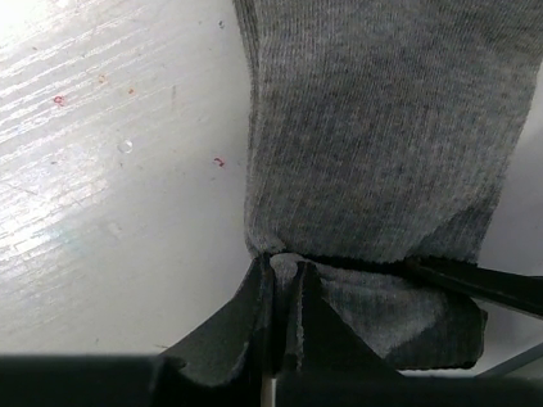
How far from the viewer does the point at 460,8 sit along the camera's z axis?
4.90 inches

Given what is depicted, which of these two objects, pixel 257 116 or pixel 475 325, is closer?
pixel 257 116

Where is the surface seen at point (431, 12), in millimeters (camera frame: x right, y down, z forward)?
(41, -48, 124)

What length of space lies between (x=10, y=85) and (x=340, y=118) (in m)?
0.082

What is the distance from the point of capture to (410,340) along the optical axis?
0.146m

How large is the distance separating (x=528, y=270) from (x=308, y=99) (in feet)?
0.351

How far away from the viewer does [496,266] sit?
170 mm

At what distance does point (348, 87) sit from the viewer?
128 mm

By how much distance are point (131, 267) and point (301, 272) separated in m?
0.054

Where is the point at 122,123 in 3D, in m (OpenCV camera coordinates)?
(-0.039, -0.021, 0.135)

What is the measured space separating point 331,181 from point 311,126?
1.7cm

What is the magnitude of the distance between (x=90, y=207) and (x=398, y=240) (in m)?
0.088

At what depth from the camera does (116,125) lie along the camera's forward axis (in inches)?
5.29

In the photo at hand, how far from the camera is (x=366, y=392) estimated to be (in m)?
0.032

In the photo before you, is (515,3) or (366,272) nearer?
(515,3)

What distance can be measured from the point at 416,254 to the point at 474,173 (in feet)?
0.097

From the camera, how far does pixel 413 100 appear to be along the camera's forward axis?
13.1cm

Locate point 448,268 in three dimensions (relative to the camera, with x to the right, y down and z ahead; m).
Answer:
(0.052, 0.019, 0.143)

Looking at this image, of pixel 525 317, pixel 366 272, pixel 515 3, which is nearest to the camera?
pixel 515 3

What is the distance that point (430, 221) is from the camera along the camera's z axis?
0.144 meters

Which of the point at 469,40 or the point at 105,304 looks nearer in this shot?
the point at 469,40

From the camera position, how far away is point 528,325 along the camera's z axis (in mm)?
183

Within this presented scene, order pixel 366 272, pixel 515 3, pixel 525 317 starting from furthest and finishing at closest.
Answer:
pixel 525 317 → pixel 366 272 → pixel 515 3
